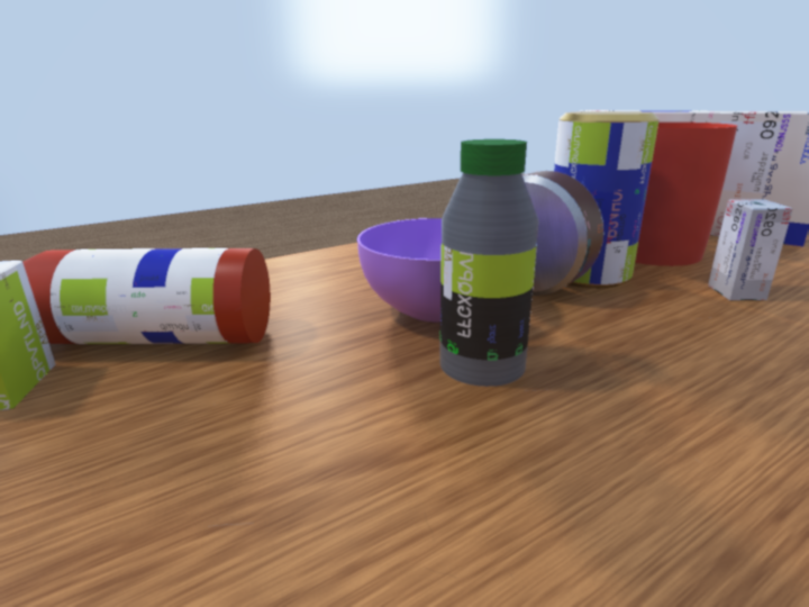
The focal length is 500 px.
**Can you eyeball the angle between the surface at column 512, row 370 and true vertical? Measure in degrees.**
0

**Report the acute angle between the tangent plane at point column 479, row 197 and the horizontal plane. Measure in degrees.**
66

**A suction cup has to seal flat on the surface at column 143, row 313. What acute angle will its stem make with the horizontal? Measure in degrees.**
3

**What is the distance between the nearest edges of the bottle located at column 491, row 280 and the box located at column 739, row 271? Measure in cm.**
18

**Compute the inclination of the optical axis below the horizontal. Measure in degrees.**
23

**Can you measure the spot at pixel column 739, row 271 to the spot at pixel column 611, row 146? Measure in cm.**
12

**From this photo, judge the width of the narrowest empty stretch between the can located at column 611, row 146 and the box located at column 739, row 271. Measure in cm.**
5

